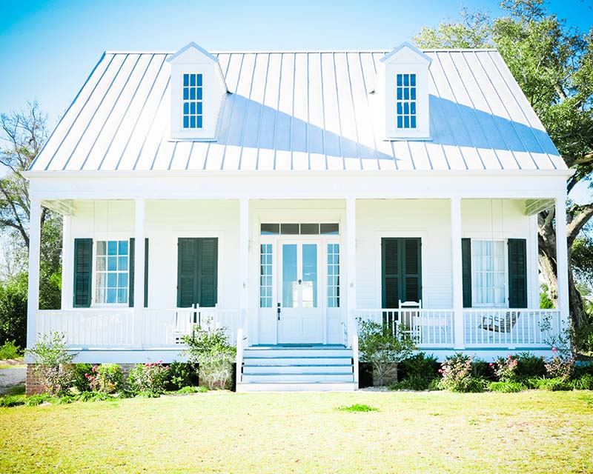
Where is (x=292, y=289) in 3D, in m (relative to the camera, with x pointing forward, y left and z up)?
(16.25, 0.10, -1.29)

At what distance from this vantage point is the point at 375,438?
8.89 m

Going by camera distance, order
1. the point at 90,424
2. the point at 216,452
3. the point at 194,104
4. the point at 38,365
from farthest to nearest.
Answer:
1. the point at 194,104
2. the point at 38,365
3. the point at 90,424
4. the point at 216,452

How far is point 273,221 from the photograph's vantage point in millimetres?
16422

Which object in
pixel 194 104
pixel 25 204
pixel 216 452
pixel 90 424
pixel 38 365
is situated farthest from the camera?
pixel 25 204

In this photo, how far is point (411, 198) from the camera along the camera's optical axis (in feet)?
47.3

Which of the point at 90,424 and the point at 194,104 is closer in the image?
the point at 90,424

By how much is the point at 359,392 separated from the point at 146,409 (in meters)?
4.07

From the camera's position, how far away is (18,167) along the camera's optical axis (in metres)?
31.1

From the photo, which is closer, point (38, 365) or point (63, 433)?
point (63, 433)

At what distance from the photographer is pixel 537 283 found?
1611 centimetres

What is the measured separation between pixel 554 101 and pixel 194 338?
17559 mm

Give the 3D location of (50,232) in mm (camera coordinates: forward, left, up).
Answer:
(33406, 12459, 244)

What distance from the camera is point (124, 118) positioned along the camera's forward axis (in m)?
16.2

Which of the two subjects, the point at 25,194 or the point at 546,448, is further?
the point at 25,194

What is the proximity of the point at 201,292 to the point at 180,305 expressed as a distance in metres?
0.59

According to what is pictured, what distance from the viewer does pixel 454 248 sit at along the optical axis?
14.1 m

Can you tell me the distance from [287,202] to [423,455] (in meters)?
9.20

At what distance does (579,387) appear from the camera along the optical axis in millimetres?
12828

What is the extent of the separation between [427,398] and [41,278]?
1894 cm

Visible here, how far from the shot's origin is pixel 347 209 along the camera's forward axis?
14.4 metres

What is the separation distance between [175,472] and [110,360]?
22.4 ft

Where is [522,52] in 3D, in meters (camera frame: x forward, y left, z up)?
(23.47, -8.07, 6.56)
